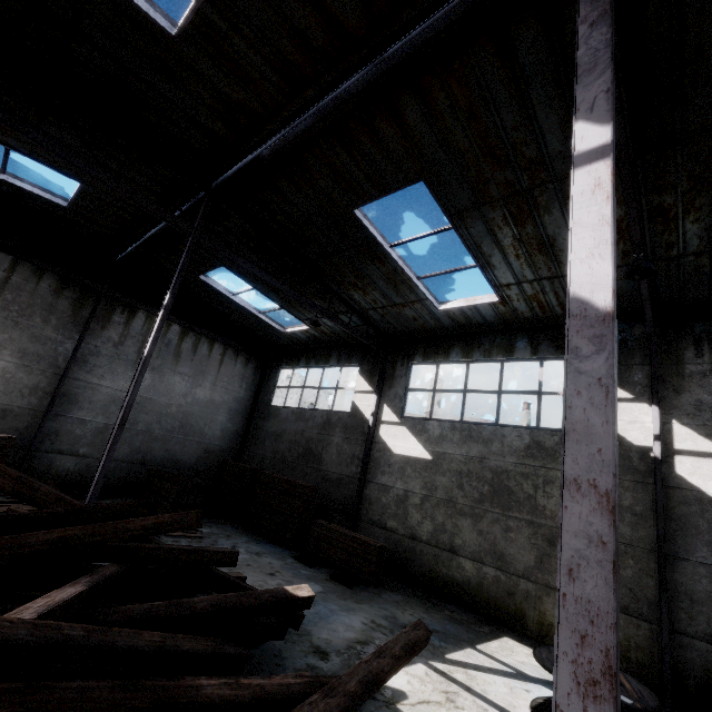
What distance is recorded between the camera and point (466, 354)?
38.5 feet

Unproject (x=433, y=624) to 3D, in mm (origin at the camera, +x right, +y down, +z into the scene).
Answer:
(1698, 5902, 7820)

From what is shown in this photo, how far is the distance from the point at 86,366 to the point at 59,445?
9.58 ft

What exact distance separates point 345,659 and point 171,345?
13865 mm

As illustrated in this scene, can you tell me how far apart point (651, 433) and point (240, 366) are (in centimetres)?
1617

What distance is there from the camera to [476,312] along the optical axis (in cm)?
1080

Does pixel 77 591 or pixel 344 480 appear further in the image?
pixel 344 480

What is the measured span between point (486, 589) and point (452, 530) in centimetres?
156

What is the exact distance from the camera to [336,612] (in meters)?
7.39

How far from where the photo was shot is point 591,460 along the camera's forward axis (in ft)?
6.39

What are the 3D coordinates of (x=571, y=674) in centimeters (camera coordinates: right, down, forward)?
(103, 153, 170)

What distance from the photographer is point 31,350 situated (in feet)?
40.3

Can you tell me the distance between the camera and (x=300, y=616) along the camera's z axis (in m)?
6.12

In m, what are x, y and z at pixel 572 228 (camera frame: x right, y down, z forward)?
(1.50, -0.89, 2.47)

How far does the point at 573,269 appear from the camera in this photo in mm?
2371

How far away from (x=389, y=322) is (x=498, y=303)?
3.98 m

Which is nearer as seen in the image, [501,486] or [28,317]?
[501,486]

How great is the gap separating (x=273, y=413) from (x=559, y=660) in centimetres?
1652

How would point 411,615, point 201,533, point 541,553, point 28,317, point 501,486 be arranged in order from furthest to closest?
point 28,317
point 201,533
point 501,486
point 541,553
point 411,615

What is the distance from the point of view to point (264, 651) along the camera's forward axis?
544 centimetres

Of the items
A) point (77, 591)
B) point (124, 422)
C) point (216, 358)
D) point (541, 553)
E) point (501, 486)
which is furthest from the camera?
point (216, 358)

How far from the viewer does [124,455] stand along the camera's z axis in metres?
14.2

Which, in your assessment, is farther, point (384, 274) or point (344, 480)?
point (344, 480)
